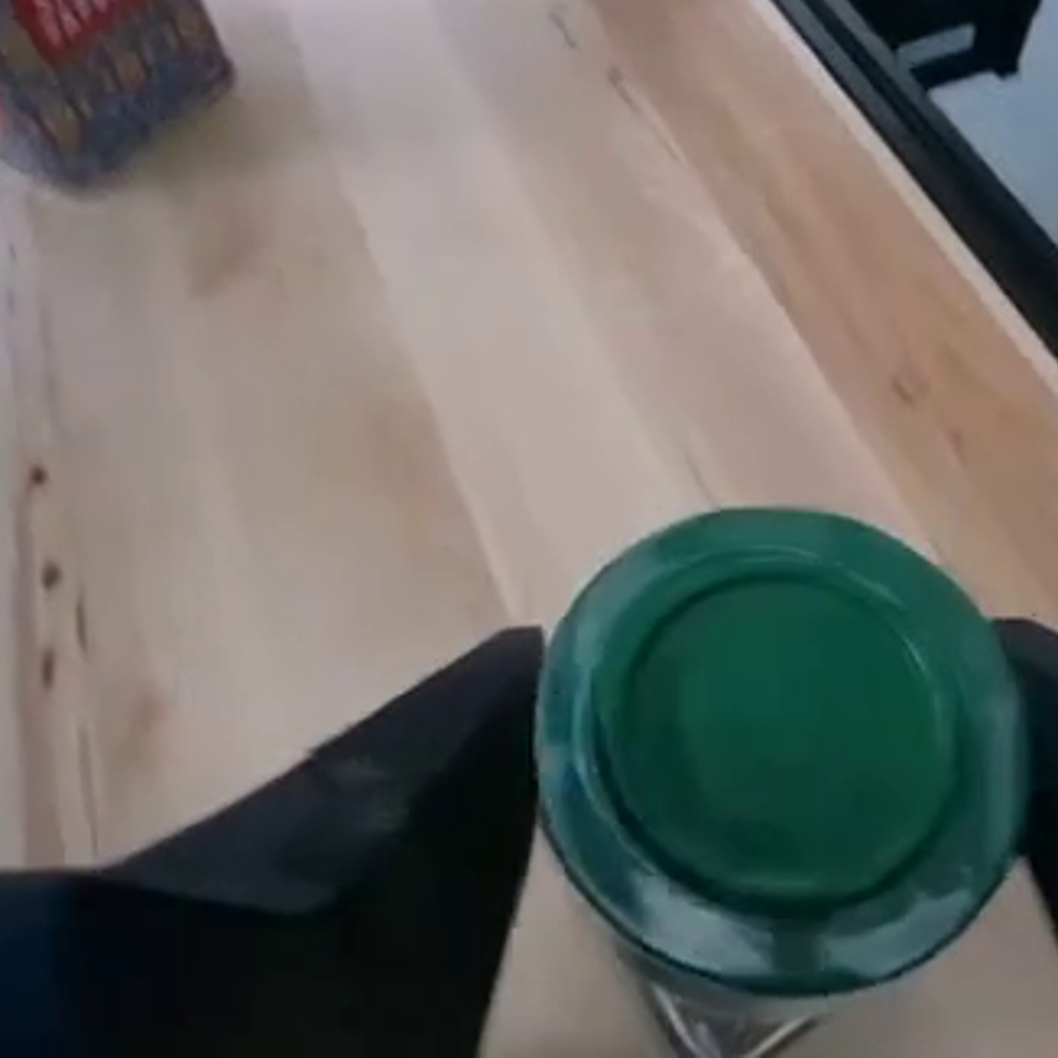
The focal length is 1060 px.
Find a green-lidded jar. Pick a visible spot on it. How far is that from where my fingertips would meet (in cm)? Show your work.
Where the fingertips would meet: pixel (772, 667), depth ≈ 11.0 cm
Green-lidded jar: pixel (780, 699), depth ≈ 8.9 cm
Ahead = object depth − fingertip depth = 8.9 − 11.0 = -2.1 cm
Right of the fingertips ≈ -0.1 cm
Down from the fingertips ≈ -0.1 cm
Straight-line distance = √(ahead² + right² + down²) = √((-2.1)² + (-0.1)² + (-0.1)²) = 2.1 cm
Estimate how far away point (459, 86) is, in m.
0.305
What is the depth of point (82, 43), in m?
0.271
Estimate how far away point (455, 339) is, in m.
0.254
